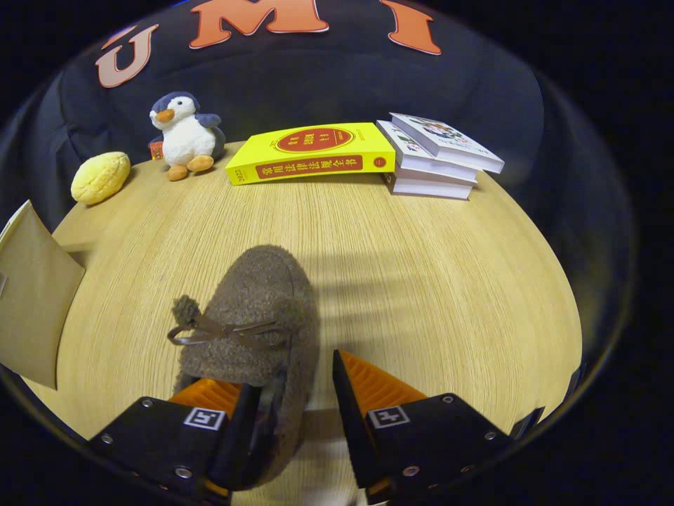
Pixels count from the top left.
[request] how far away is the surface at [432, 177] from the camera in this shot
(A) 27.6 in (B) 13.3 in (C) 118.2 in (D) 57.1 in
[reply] (B)
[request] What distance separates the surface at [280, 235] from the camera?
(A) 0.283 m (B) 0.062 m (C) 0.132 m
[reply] (A)
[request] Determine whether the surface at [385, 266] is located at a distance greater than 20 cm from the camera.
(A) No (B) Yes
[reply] (B)
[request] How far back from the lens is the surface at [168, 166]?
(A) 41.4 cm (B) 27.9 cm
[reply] (A)
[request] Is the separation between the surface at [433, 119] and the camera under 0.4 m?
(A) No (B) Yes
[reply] (A)
